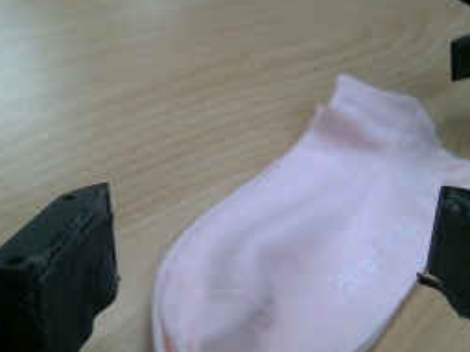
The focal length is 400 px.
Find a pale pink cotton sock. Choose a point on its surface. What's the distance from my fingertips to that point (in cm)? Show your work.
Where the fingertips would meet: pixel (268, 223), depth ~ 11.2 cm
Pale pink cotton sock: pixel (288, 271), depth ~ 14.2 cm
Forward = object depth - fingertip depth = 14.2 - 11.2 = 3.0 cm
Right of the fingertips ~ 1.0 cm
Down from the fingertips ~ 1.9 cm
Distance = sqrt(forward**2 + right**2 + down**2) = sqrt(3.0**2 + 1.0**2 + 1.9**2) = 3.7 cm
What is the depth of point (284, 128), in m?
0.211
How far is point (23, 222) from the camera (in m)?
0.137
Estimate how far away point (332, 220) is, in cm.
16.9
